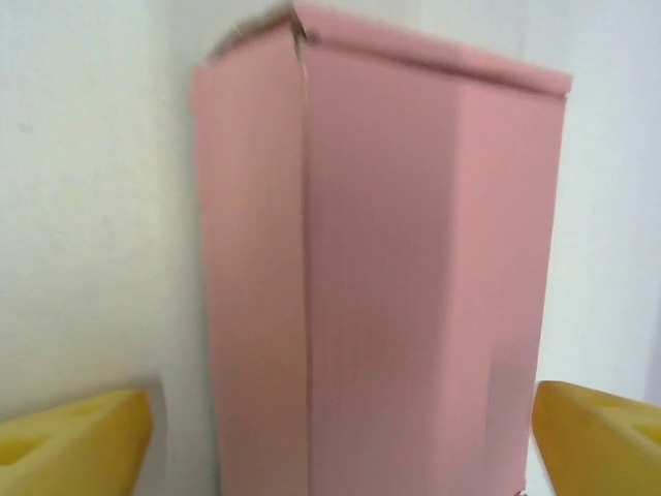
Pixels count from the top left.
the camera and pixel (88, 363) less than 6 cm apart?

no

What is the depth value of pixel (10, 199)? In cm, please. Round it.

Maybe 8 cm.

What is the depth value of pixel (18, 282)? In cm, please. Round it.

Somewhere near 8 cm.

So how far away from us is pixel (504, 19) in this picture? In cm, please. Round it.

The camera is 16 cm from pixel (504, 19).

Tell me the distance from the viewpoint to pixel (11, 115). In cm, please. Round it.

Close to 8 cm.

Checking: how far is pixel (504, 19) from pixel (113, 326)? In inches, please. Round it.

~7 in

